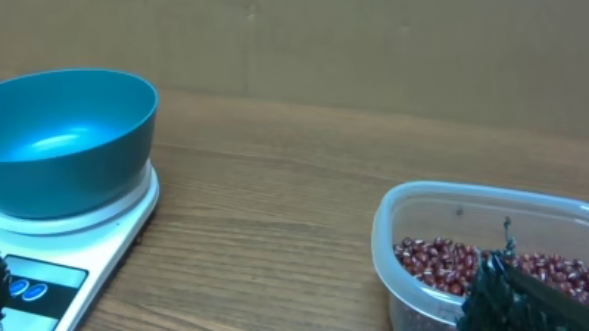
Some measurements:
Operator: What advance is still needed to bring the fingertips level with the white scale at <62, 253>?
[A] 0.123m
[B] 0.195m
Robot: [B]
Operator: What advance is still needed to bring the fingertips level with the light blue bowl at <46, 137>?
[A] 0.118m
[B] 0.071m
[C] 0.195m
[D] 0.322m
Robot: [D]
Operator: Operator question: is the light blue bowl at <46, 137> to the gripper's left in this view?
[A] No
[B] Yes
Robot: [B]
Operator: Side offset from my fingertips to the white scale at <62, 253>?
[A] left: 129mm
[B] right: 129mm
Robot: [A]
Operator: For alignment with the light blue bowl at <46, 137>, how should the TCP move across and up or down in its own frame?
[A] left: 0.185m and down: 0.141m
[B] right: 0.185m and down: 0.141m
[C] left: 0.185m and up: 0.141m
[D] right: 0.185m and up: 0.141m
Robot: [A]
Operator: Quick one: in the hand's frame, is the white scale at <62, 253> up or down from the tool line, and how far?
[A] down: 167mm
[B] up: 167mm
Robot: [A]
